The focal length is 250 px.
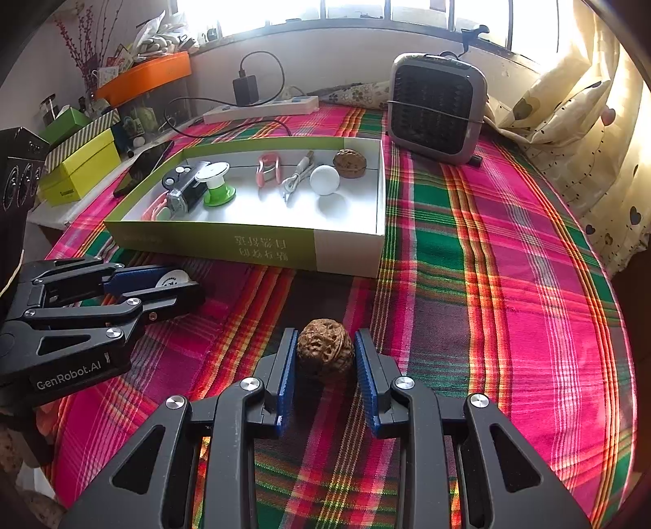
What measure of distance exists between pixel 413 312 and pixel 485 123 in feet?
1.463

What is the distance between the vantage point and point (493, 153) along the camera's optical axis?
0.308 m

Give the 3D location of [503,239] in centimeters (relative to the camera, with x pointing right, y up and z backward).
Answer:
(15.5, 2.9, -17.4)

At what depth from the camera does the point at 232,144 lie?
23.9cm

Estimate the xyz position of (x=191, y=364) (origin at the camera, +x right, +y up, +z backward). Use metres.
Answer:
(-0.075, -0.052, -0.121)

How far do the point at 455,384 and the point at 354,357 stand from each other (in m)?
0.058

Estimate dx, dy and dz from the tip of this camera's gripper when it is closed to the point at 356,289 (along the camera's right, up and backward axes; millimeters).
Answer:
(19, 27, -20)

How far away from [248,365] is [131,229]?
149 millimetres

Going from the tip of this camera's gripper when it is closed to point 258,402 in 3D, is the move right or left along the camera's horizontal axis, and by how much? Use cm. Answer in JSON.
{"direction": "left", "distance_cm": 2.3}

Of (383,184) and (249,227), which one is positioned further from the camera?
(383,184)

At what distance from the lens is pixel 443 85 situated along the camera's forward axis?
190 millimetres

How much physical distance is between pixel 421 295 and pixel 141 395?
18.2cm

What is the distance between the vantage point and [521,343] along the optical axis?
0.116 m

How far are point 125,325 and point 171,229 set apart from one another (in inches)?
3.45

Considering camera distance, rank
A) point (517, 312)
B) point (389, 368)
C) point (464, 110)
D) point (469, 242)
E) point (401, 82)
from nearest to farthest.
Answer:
point (389, 368), point (517, 312), point (469, 242), point (464, 110), point (401, 82)

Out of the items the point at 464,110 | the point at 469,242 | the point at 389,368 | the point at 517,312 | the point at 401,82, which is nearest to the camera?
the point at 389,368

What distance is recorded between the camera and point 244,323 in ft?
0.454

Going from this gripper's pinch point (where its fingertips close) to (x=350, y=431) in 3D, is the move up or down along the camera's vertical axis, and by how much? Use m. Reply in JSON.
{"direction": "down", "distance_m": 0.037}

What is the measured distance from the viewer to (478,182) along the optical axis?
235mm

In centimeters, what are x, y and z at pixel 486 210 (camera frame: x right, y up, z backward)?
(15.9, 6.1, -20.1)

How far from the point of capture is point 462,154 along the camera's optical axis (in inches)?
9.14

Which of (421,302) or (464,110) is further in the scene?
(464,110)

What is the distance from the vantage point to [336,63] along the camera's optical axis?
0.407 meters

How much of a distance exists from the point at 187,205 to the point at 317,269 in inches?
5.68

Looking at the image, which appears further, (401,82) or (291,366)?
(401,82)

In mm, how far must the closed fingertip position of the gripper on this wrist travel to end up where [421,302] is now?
62

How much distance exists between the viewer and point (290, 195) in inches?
8.46
